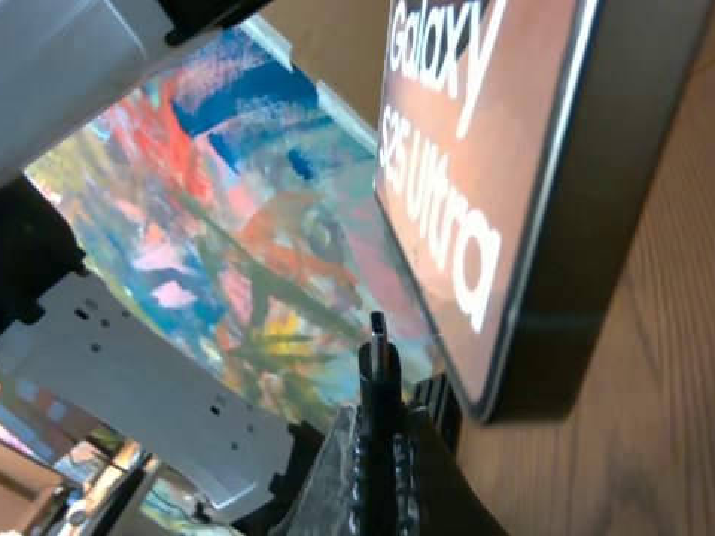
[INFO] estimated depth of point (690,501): 28.4 centimeters
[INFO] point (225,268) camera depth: 118.6 centimeters
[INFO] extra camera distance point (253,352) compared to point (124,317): 108.3 centimeters
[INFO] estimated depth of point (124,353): 31.7 centimeters
